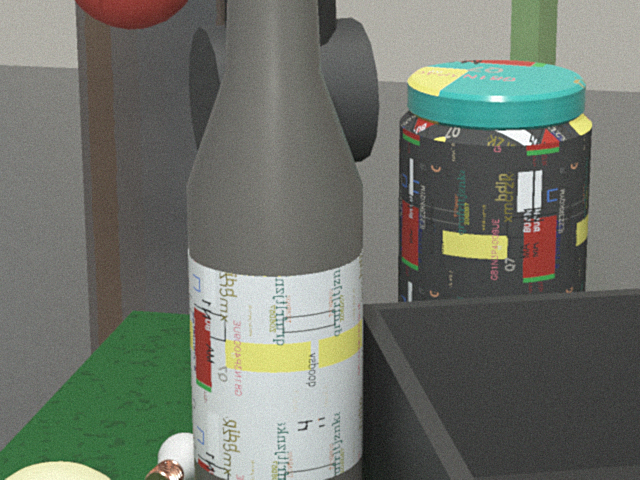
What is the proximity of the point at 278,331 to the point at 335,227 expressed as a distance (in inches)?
1.55

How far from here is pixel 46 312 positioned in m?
3.41

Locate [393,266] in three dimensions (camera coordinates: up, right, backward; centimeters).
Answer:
(-5.3, 14.7, -365.8)

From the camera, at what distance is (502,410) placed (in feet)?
2.33

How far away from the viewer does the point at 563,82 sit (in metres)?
0.78

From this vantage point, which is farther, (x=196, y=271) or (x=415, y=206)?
(x=415, y=206)

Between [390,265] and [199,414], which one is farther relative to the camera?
[390,265]

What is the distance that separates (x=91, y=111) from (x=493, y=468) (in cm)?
180.2

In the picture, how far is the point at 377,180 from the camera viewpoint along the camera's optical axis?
4270 mm

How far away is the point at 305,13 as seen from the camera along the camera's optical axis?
594 mm

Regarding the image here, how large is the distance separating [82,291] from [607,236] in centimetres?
111.5

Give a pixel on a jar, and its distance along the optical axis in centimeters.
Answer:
[493,181], 76.4 centimeters

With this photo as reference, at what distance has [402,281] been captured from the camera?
31.90 inches

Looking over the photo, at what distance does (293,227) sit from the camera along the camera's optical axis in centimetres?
59.6

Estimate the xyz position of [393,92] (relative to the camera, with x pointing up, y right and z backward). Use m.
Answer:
(0.416, 0.207, -5.151)

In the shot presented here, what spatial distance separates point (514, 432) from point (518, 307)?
0.169 feet

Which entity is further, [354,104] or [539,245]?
[539,245]

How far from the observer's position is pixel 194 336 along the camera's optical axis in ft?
2.05
